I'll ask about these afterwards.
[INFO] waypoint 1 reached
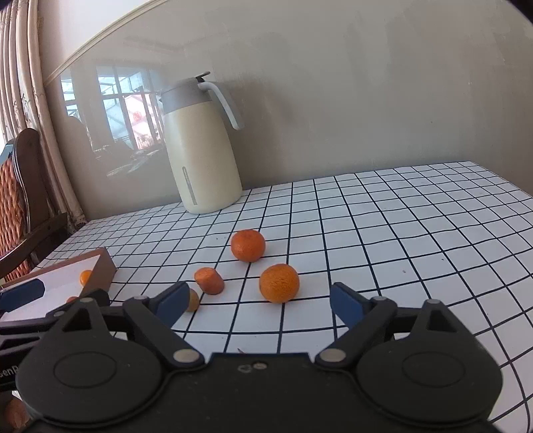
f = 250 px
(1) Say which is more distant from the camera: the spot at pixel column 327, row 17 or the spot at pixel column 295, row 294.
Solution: The spot at pixel column 327, row 17
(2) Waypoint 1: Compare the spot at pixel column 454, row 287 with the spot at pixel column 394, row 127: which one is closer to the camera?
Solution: The spot at pixel column 454, row 287
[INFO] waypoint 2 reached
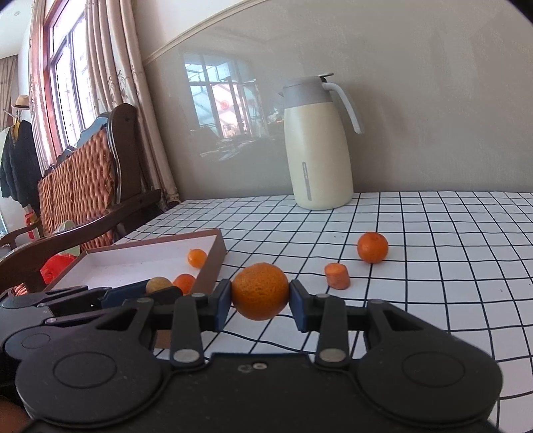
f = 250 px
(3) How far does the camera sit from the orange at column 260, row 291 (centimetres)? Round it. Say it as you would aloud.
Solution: Twelve centimetres
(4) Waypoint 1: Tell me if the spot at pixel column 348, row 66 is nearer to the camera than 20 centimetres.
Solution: No
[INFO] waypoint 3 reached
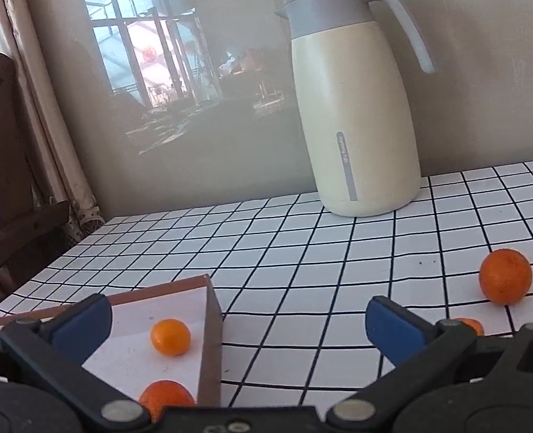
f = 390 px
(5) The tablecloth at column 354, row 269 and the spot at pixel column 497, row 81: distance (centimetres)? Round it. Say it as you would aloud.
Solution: Thirty-four centimetres
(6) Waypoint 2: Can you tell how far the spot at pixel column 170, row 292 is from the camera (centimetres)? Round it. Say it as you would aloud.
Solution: Eighteen centimetres
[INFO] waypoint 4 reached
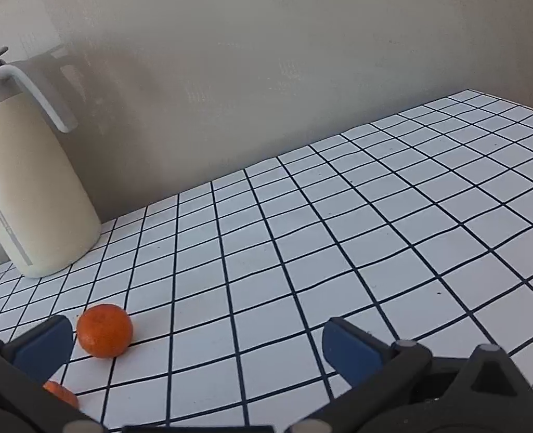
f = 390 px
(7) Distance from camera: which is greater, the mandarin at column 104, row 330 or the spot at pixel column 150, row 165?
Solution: The spot at pixel column 150, row 165
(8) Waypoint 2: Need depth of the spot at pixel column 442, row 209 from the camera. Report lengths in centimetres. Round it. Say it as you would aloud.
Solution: Thirty-eight centimetres
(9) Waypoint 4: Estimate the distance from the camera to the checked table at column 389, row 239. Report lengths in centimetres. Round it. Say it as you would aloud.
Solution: Twenty-nine centimetres
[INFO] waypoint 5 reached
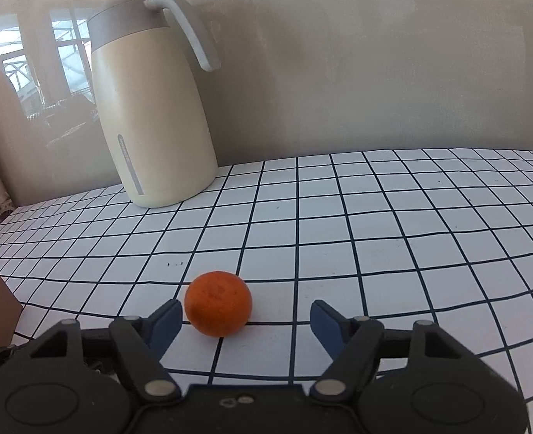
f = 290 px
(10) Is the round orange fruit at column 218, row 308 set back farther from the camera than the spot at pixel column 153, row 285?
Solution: No
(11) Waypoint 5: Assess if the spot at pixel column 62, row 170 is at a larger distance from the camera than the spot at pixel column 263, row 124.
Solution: Yes
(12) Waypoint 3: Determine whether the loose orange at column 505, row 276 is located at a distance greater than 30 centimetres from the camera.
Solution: No
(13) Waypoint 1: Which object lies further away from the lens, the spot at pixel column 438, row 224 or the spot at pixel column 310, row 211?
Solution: The spot at pixel column 310, row 211
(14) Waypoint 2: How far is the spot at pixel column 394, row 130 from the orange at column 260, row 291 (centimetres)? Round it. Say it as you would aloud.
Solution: Fifty-three centimetres
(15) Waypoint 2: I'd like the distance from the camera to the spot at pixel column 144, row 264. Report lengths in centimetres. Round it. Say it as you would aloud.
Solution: Forty-three centimetres
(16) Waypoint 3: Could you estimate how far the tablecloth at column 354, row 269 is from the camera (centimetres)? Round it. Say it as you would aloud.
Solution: Thirty-six centimetres
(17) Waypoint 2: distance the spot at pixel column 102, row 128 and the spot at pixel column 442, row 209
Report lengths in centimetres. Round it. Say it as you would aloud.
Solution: One hundred four centimetres
